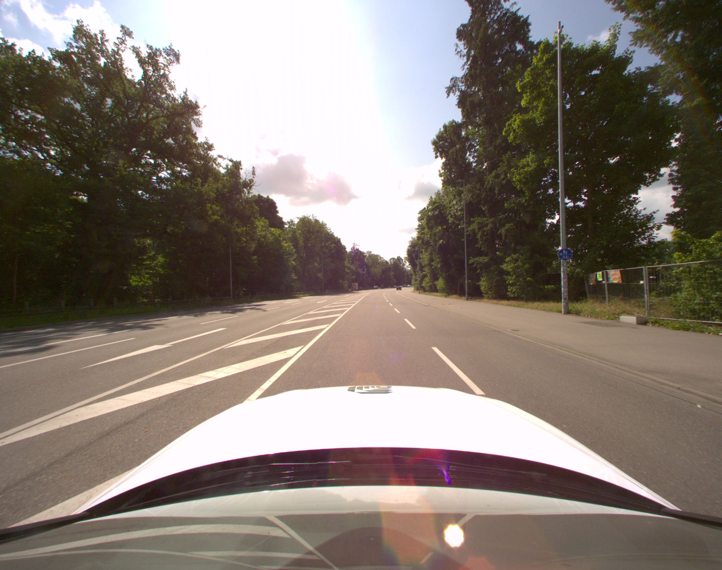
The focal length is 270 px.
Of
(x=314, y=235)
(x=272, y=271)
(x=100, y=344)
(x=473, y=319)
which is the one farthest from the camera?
(x=314, y=235)

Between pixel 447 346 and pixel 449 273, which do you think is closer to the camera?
pixel 447 346

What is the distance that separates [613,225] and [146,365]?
72.6ft

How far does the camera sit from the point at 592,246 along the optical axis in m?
16.4

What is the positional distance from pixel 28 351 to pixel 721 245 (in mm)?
18448

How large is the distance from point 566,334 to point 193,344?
35.1 ft

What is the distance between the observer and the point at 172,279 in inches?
1086

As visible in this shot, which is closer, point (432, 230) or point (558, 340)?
point (558, 340)

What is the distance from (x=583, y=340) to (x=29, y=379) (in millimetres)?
11732

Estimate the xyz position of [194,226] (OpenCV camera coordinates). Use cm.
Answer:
(-1354, -441, 2134)

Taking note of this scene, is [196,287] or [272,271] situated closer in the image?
[196,287]

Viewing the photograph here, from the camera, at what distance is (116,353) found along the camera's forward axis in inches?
247

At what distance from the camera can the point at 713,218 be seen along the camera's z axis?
411 inches

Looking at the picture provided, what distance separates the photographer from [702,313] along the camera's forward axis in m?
8.12

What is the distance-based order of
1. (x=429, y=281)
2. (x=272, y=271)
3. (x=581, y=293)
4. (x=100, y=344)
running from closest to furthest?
(x=100, y=344), (x=581, y=293), (x=272, y=271), (x=429, y=281)

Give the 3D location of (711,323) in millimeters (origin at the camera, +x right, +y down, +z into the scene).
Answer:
(10182, 1176, 7953)

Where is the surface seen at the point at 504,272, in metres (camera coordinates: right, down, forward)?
(12.00, -0.99, 23.51)

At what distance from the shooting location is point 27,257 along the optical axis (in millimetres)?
18024

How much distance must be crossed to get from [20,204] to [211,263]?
49.5ft

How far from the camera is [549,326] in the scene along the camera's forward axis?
962cm

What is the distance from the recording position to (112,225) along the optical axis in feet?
72.8

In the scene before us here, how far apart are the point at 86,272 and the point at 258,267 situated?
17.8m

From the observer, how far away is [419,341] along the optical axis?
7.42m
